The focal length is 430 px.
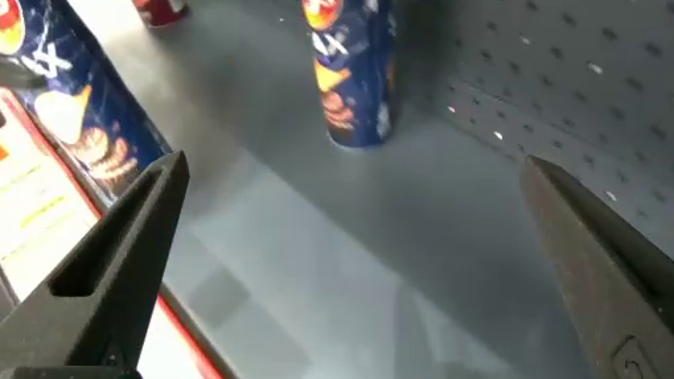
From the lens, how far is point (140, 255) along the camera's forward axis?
0.091 meters

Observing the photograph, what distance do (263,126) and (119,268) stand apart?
349 millimetres

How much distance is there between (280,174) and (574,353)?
25.8 centimetres

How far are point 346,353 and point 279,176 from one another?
6.39 inches

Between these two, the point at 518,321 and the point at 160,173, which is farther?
the point at 518,321

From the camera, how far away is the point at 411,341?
30.3cm

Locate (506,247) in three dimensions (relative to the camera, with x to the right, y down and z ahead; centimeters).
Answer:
(12.6, 4.3, 32.5)

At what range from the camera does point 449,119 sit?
1.253 ft

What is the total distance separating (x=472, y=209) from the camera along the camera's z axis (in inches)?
13.52

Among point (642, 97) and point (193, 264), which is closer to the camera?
point (642, 97)

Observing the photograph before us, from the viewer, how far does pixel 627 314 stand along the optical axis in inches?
3.18

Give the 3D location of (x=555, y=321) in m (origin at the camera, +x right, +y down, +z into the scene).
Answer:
(0.148, 0.089, 0.298)

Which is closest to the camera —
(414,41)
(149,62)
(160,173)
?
(160,173)

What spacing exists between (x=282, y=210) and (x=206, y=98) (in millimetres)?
168

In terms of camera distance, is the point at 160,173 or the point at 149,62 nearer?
the point at 160,173

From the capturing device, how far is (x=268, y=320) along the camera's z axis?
324 mm

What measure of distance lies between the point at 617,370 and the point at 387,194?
278 mm

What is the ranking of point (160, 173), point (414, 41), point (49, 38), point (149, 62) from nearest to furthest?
point (160, 173)
point (49, 38)
point (414, 41)
point (149, 62)

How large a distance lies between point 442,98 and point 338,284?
0.594 feet

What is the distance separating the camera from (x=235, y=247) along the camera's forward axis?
359 mm

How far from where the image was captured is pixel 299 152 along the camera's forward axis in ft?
1.299

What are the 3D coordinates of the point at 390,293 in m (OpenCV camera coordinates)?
(0.039, 0.077, 0.321)

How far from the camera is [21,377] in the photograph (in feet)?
0.196
